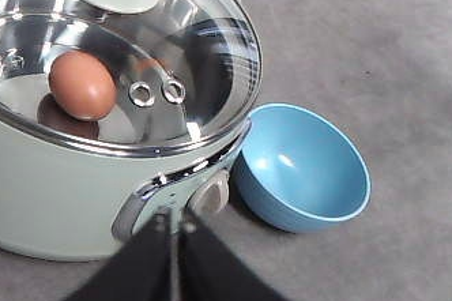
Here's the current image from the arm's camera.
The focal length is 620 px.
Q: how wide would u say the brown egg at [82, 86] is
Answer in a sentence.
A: From the image, the width of the brown egg at [82, 86] is estimated at 5.4cm.
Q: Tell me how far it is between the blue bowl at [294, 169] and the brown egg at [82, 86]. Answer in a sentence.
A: The Euclidean distance from the blue bowl at [294, 169] to the brown egg at [82, 86] measures 22.1cm.
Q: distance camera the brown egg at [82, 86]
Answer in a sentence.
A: The image puts the brown egg at [82, 86] at a depth of 43.7cm.
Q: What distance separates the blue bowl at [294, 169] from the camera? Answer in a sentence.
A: The scene depth at the blue bowl at [294, 169] is 55.4cm.
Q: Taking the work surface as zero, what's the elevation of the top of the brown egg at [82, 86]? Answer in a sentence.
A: The top of the brown egg at [82, 86] is 8.7cm above the work surface.
